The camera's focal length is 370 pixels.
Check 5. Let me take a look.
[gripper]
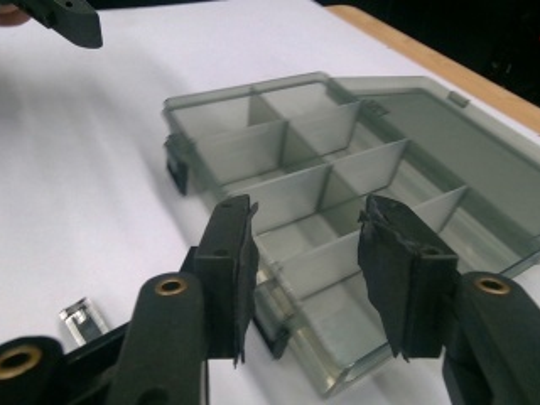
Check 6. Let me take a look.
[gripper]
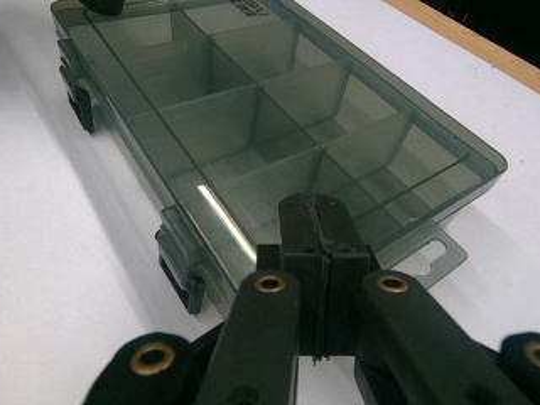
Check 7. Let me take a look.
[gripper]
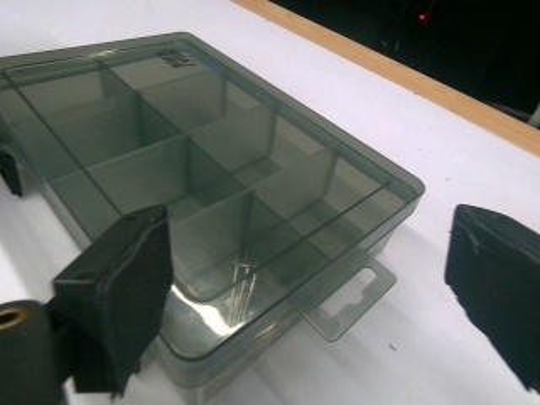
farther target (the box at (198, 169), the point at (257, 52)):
point at (257, 52)
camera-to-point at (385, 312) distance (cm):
17
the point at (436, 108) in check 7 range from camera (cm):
33
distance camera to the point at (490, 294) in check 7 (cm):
8
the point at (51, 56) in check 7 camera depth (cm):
21
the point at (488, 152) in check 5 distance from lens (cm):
30
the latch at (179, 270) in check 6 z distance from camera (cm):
13
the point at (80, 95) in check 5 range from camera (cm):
31
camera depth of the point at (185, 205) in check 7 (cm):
20
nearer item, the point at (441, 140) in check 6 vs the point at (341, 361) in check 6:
point at (341, 361) in check 6
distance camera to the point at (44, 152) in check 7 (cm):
15
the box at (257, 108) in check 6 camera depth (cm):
18
